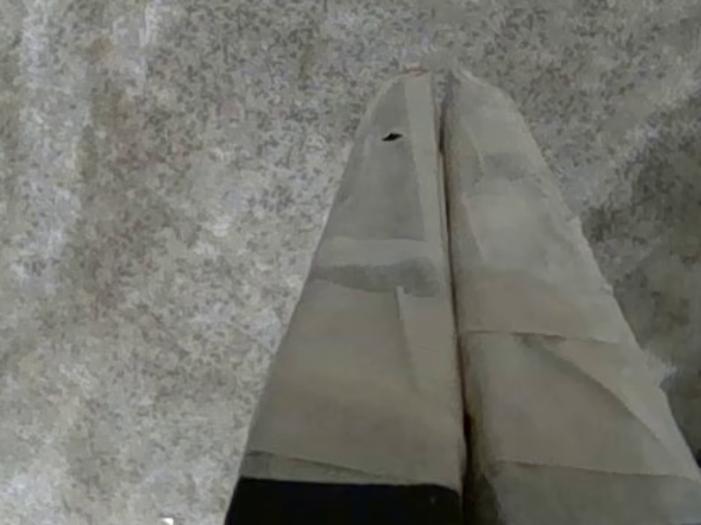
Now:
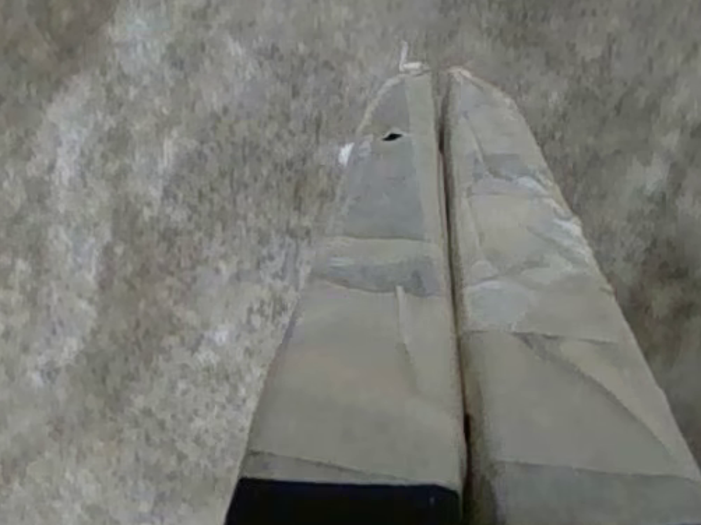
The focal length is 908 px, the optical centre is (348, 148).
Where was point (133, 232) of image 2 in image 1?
[116, 114]
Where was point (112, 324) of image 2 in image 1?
[99, 215]
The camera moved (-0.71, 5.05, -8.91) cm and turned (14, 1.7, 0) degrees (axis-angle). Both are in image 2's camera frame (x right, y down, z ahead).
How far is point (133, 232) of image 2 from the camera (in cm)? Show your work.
In image 1: (116, 114)
Lens distortion: small
Corrected for the turn = (116, 114) rotated by (-14, -1.7, 0) degrees = (82, 339)
Parallax in y = 339 − 232 = 107 px
Pixels from centre = 339 − 148 = 191 px
Depth = (focal length × move down − pixels from centre × move ahead) / parallax = (908 × 5.05 − 191 × (-8.91)) / 107 = (4585.4 − (-1701.81)) / 107 = 6287.21 / 107 = 58.8 cm
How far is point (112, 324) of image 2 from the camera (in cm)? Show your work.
In image 1: (99, 215)
Lens distortion: small
Corrected for the turn = (99, 215) rotated by (-14, -1.7, 0) degrees = (56, 449)
Parallax in y = 449 − 324 = 125 px
Pixels from centre = 449 − 148 = 301 px
Depth = (focal length × move down − pixels from centre × move ahead) / parallax = (908 × 5.05 − 301 × (-8.91)) / 125 = (4585.4 − (-2681.91)) / 125 = 7267.31 / 125 = 58.1 cm
